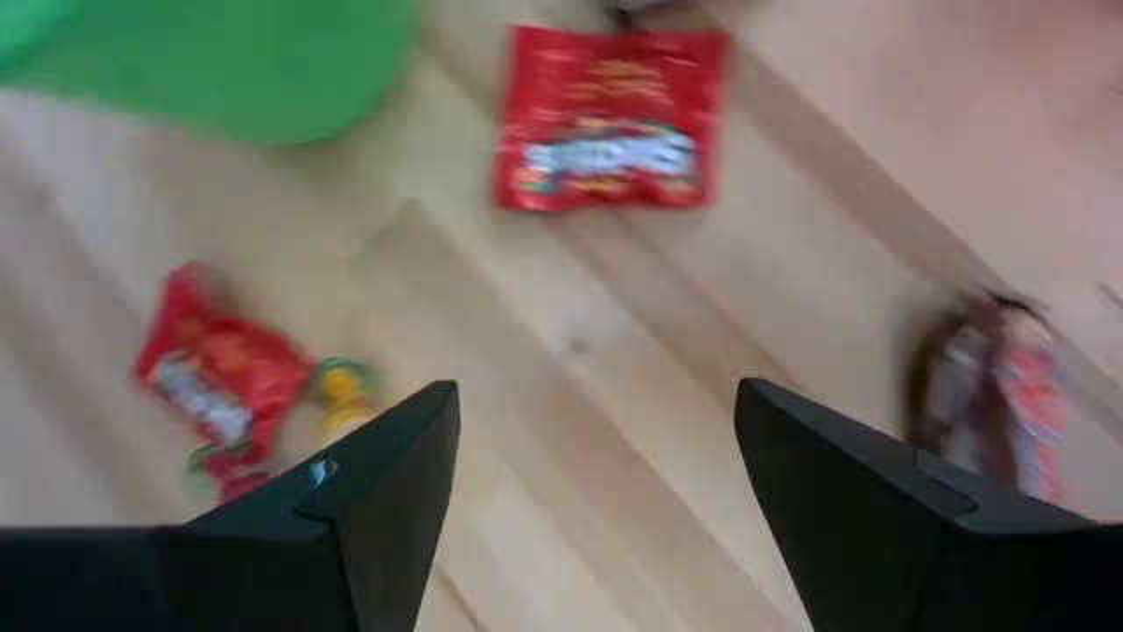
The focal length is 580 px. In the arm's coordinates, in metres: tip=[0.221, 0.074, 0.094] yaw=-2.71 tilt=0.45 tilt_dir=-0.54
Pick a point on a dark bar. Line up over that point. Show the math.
Dark bar: pixel (992, 395)
Going straight down, the gripper lands at: (665, 366)
Gap right in the image ≈ 0.100 m
Gap up in the image ≈ -0.007 m
Image right, in the arm's axes = (cos(yaw), sin(yaw)) = (cos(-2.71), sin(-2.71)) = (-0.908, -0.418)
Image up, in the arm's axes = (-sin(yaw), cos(yaw)) = (0.418, -0.908)
Move = gap right · image right + gap up · image up = 0.100 · (-0.908, -0.418) + (-0.007) · (0.418, -0.908) = (-0.094, -0.035) m
Goal = tip + move = (0.221, 0.074) + (-0.094, -0.035) = (0.127, 0.039) m
Length of the move = √((-0.094)² + (-0.035)²) = 0.100 m
Lined up before the move (within 0.02 m)? 0.100 ≥ 0.02, so no
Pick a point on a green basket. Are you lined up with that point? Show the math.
Green basket: pixel (213, 62)
Going straight down, the gripper lands at: (665, 366)
Gap right in the image ≈ -0.115 m
Gap up in the image ≈ 0.088 m
Image right, in the arm's axes = (cos(yaw), sin(yaw)) = (cos(-2.71), sin(-2.71)) = (-0.908, -0.418)
Image up, in the arm's axes = (-sin(yaw), cos(yaw)) = (0.418, -0.908)
Move = gap right · image right + gap up · image up = -0.115 · (-0.908, -0.418) + 0.088 · (0.418, -0.908) = (0.141, -0.032) m
Goal = tip + move = (0.221, 0.074) + (0.141, -0.032) = (0.362, 0.042) m
Length of the move = √(0.141² + (-0.032)²) = 0.145 m
Lined up (within 0.02 m)? 0.145 ≥ 0.02, so no
